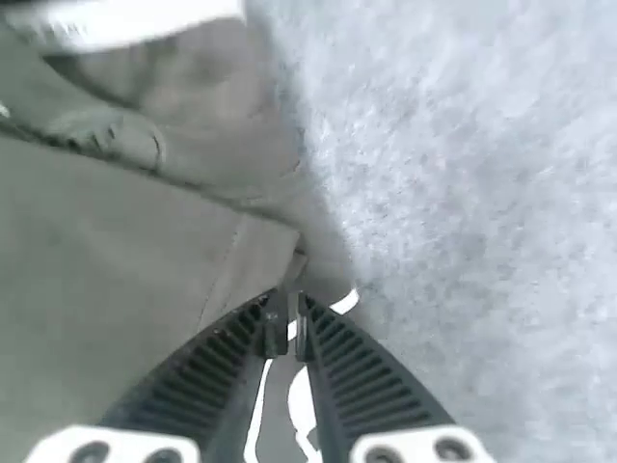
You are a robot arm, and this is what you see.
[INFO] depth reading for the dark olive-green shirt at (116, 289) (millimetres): 135
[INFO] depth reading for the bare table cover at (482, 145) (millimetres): 159
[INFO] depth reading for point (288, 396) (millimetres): 153
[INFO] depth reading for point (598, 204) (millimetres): 176
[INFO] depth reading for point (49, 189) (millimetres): 126
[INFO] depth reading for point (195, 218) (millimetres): 135
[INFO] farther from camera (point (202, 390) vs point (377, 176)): point (377, 176)
